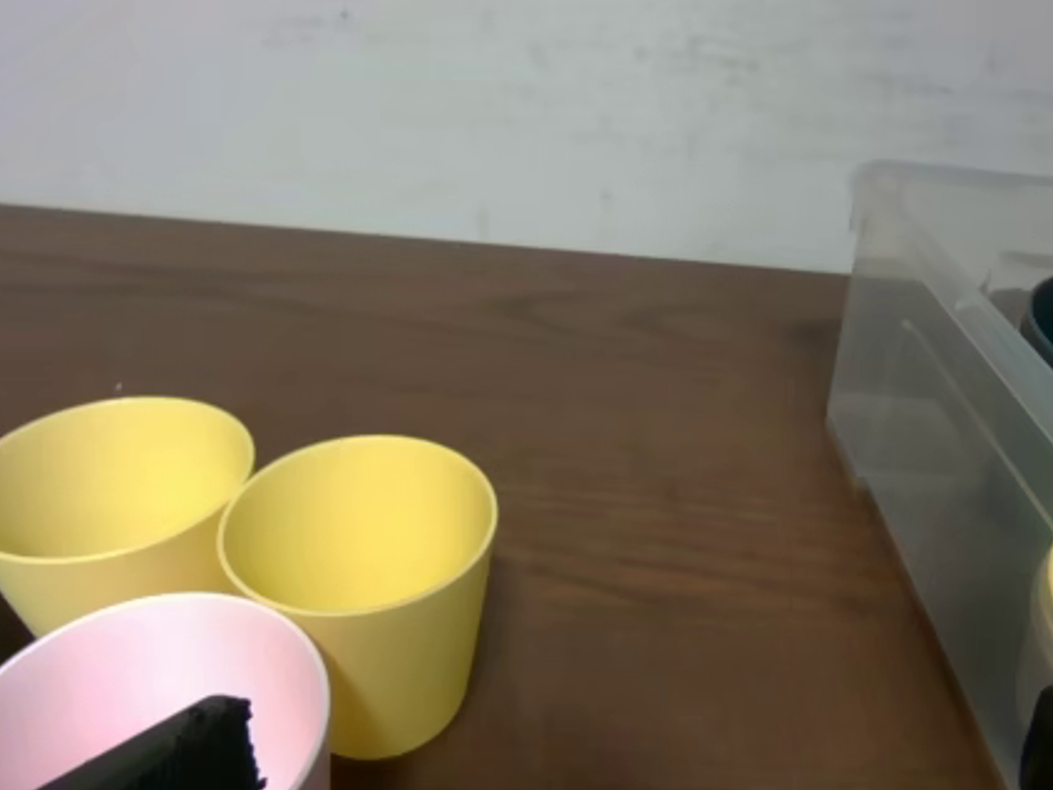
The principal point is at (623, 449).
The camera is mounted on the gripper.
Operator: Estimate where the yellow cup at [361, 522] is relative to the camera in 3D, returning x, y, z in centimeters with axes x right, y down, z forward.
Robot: (-9.0, 2.5, 27.4)
